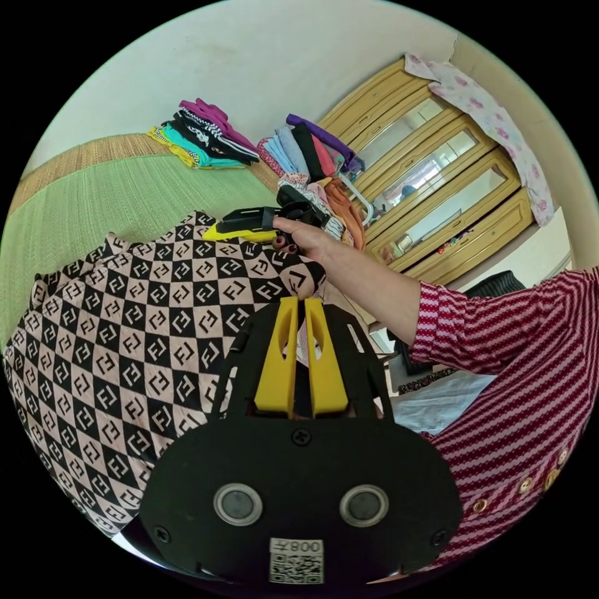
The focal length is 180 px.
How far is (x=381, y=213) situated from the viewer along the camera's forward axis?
1.340m

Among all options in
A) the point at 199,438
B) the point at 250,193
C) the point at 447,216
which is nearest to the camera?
the point at 199,438

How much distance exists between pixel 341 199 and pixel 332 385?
1.364 metres

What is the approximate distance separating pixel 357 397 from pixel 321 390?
0.015 metres

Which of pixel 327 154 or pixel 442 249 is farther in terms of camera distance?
pixel 442 249

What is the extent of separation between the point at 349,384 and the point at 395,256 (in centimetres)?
171.1

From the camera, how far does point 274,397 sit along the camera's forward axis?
0.209 feet

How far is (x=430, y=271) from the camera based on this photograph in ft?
4.318

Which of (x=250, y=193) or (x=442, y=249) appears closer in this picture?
(x=250, y=193)

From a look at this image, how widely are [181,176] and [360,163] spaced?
1434 millimetres

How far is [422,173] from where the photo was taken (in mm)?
976

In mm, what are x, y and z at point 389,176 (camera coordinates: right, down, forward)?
(729, -1062, 1116)

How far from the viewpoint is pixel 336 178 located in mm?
1054

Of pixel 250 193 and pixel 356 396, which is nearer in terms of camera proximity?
pixel 356 396

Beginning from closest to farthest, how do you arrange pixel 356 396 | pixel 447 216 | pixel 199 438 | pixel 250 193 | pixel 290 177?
1. pixel 199 438
2. pixel 356 396
3. pixel 250 193
4. pixel 290 177
5. pixel 447 216

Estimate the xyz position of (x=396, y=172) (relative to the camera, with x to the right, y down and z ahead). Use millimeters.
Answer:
(779, -1088, 1069)

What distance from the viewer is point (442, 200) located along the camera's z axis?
3.278 feet

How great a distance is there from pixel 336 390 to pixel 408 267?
66.80 inches

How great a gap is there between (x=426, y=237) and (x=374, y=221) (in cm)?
49.1

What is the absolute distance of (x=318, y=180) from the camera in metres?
0.976

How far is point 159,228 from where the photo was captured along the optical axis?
26.9cm

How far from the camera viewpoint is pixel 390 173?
1098mm

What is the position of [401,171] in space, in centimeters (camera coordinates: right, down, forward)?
(81.6, -109.2, 104.3)
